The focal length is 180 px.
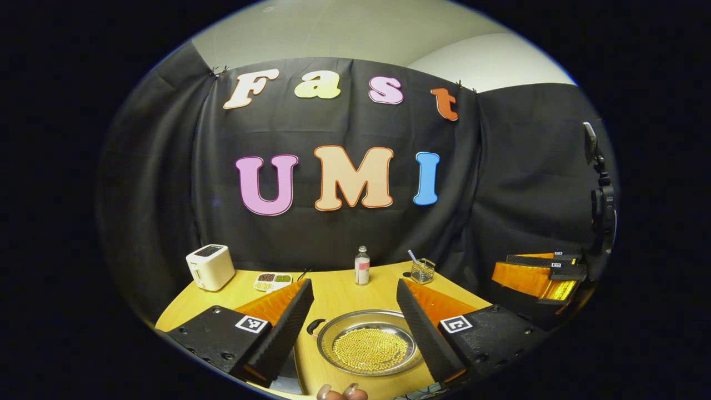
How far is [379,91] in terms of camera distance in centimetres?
68.9

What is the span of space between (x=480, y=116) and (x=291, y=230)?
1.197m

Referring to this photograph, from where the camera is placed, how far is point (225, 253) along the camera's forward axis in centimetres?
57.2

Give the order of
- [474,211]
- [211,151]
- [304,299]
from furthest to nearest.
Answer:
[474,211] > [211,151] > [304,299]

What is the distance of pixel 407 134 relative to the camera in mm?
737

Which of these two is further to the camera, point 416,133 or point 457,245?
point 457,245

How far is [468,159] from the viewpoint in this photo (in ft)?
2.423

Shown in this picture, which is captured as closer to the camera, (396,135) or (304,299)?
(304,299)

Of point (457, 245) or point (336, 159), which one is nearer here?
point (336, 159)

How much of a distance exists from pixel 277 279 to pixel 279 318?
648mm

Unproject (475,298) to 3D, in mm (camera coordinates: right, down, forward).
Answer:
(434, 385, 448)

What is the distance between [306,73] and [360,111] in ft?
1.302

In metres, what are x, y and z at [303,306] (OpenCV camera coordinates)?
(-0.041, 0.090, 0.113)

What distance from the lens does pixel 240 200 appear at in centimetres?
68.8

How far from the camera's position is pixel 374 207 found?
2.524ft

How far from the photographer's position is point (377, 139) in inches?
28.46

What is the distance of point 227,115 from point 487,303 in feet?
4.810

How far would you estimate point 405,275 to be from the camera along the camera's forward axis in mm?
696

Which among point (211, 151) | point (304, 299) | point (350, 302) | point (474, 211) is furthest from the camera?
point (474, 211)

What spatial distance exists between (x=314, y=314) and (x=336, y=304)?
0.311 feet

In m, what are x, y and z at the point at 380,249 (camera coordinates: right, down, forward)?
(0.115, 0.241, 0.814)

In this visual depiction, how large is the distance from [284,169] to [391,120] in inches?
21.10

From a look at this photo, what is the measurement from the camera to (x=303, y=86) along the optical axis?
25.50 inches
